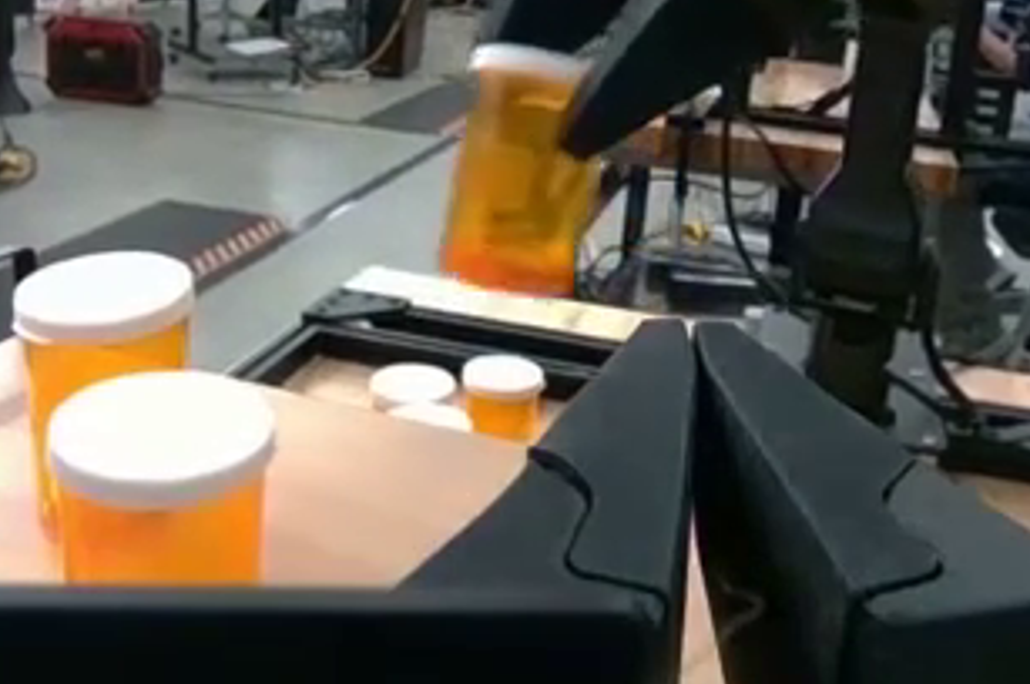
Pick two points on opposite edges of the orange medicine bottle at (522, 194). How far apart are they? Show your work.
Actual span ≈ 7.2 cm
Edge pixels: (507, 290), (545, 52)
Span in pixels = √((545 - 507)² + (290 - 52)²) = 241 px
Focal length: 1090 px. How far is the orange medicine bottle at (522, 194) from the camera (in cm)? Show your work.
Distance = focal length × actual span / span in pixels = 1090 × 7.2 / 241 = 32.6 cm
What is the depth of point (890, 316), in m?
0.685
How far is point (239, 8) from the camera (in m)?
5.335
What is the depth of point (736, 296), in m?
2.796
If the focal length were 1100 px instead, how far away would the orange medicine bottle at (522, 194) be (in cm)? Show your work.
Distance = focal length × actual span / span in pixels = 1100 × 7.2 / 241 = 32.9 cm
